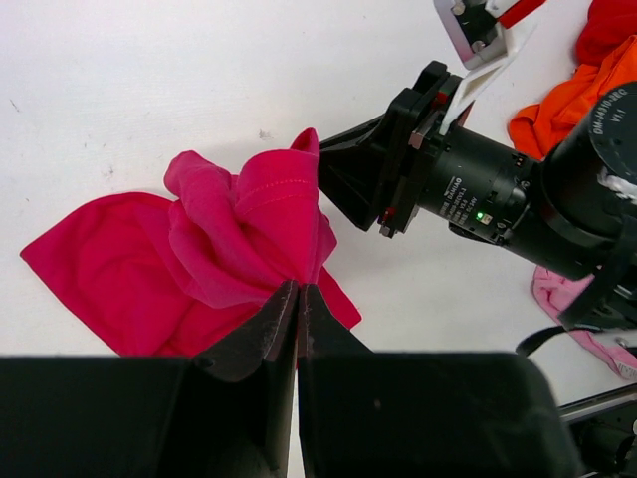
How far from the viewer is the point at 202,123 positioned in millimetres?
498

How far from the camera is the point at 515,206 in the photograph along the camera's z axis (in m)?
0.216

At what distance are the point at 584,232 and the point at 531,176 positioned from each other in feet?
0.132

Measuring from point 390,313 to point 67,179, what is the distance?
16.98 inches

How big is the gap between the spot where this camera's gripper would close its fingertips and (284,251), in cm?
3.8

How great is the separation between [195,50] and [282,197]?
1.368 ft

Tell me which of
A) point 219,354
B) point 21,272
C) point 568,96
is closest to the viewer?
point 219,354

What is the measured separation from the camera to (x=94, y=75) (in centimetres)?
47.9

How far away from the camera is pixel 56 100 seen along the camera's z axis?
466 mm

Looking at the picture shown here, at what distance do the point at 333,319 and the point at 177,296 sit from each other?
388 millimetres

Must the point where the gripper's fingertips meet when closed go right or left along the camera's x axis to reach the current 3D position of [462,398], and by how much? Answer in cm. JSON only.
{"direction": "right", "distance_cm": 1.8}

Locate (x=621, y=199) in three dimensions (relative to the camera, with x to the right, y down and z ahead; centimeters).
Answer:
(13.2, -2.0, 16.6)

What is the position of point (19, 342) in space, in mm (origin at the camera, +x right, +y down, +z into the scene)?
(-325, 107, 424)

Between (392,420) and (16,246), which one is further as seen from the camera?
(16,246)

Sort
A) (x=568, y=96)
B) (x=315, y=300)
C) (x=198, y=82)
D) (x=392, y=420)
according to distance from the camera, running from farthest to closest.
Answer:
1. (x=568, y=96)
2. (x=198, y=82)
3. (x=315, y=300)
4. (x=392, y=420)

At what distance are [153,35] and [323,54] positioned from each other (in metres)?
0.227

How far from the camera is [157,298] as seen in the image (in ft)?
1.473

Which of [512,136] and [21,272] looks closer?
[21,272]

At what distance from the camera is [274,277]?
183 mm

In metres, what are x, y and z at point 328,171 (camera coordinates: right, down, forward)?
(0.010, -0.053, 0.279)

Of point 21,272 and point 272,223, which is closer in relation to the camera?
point 272,223

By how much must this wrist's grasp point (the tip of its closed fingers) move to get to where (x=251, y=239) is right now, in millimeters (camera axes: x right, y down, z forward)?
(-27, -20, 50)

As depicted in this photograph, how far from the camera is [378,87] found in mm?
557

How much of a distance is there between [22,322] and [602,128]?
21.08 inches

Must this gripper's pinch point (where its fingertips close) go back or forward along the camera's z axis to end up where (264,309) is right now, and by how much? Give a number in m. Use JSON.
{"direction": "back", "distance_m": 0.039}

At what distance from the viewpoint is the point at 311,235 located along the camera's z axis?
0.609ft

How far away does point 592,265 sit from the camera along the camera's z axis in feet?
0.691
